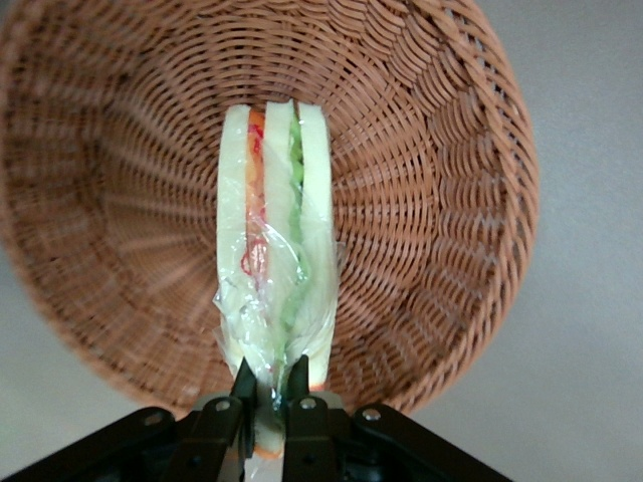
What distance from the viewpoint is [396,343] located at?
24.6 centimetres

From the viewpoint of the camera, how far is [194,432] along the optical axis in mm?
102

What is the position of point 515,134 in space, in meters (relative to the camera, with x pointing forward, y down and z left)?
(0.172, -0.050, -0.085)

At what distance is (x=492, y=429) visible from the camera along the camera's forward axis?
297mm

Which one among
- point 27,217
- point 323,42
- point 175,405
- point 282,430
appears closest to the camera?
point 282,430

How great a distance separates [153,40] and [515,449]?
0.376m

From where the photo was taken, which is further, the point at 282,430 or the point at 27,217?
the point at 27,217

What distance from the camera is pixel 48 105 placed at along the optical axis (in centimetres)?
21.2

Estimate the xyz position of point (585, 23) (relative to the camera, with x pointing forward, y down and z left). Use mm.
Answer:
(203, -116, -136)

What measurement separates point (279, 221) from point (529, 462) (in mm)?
290

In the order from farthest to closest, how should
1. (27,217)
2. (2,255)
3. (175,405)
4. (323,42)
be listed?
(2,255) > (175,405) > (27,217) > (323,42)

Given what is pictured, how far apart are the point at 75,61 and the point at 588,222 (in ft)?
1.004

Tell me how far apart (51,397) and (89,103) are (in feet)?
0.865

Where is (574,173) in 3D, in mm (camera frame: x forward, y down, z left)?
(228, -43, -147)

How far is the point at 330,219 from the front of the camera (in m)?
0.176

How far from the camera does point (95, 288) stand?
10.16 inches

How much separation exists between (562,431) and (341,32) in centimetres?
31.6

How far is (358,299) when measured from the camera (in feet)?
0.843

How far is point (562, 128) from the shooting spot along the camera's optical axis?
0.221m

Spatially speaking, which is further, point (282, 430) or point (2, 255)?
point (2, 255)

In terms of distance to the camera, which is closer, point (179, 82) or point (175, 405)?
point (179, 82)

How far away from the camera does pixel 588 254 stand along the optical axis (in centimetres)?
24.4

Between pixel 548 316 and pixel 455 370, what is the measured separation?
0.093 meters
